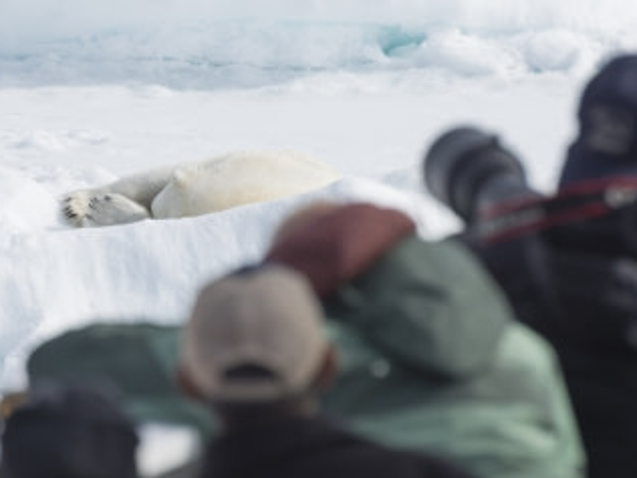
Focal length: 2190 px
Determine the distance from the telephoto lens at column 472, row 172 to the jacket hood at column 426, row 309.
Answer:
Approximately 0.83 m.
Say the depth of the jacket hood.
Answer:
3.74 m, roughly.
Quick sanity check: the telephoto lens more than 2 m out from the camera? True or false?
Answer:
true
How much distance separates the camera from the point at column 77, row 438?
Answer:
Roughly 3.50 m from the viewpoint.
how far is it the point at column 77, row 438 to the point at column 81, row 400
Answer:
About 0.07 m.
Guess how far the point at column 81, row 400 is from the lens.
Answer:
The camera is 3.55 m from the point at column 81, row 400.
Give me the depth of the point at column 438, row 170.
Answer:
4.58 m from the camera.
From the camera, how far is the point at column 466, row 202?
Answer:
It's roughly 4.55 m from the lens.
